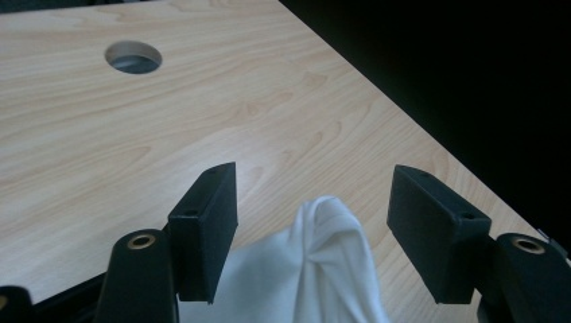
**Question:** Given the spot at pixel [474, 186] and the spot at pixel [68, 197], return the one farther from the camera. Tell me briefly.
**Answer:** That would be the spot at pixel [474, 186].

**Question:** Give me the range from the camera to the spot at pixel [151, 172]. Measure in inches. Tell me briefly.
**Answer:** I'd say 8.6 inches.

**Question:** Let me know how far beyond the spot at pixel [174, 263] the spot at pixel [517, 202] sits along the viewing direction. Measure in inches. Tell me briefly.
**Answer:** About 11.9 inches further away.

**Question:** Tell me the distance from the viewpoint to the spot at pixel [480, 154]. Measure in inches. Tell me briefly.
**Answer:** Around 15.3 inches.

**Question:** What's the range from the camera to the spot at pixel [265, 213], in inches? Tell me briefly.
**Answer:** The camera is 9.1 inches from the spot at pixel [265, 213].

